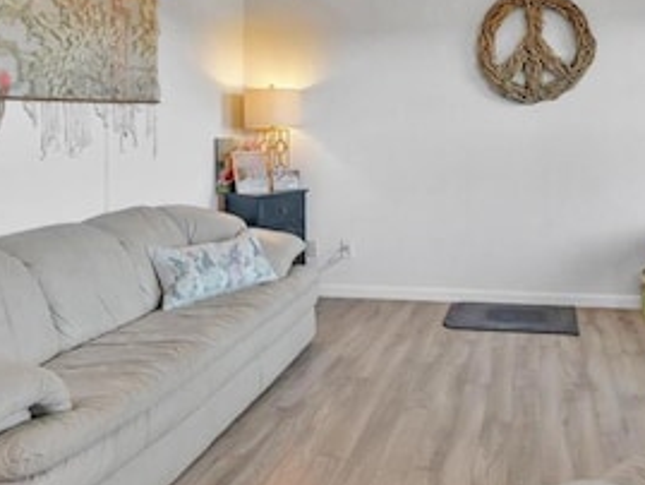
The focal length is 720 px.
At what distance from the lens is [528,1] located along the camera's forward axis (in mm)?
4692

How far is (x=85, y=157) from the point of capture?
386cm

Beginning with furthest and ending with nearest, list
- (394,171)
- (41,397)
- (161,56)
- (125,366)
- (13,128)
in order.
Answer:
1. (394,171)
2. (161,56)
3. (13,128)
4. (125,366)
5. (41,397)

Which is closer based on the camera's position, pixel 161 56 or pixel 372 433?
pixel 372 433

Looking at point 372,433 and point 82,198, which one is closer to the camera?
point 372,433

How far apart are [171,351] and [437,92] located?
116 inches

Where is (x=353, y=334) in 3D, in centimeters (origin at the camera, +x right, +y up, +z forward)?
(22, -55, 459)

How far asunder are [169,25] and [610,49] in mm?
2935

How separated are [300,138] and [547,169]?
185 centimetres

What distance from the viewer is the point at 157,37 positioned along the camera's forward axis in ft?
14.3

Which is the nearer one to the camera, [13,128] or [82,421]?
[82,421]

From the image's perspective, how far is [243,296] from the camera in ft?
12.1

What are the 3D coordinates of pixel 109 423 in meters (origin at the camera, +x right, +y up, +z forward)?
(-0.61, -0.52, 2.39)

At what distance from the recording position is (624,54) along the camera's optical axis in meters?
4.61

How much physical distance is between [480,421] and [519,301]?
2.04 m

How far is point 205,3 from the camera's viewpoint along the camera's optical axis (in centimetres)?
489

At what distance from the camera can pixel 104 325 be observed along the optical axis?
3.27 m

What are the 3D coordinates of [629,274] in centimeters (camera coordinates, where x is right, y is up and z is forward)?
(215, -23, 484)

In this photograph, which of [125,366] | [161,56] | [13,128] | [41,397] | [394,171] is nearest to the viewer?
[41,397]

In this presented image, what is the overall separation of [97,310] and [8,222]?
0.59 metres

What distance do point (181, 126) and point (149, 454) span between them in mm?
2511

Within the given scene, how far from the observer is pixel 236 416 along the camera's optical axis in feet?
11.0

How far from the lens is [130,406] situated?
8.19 ft
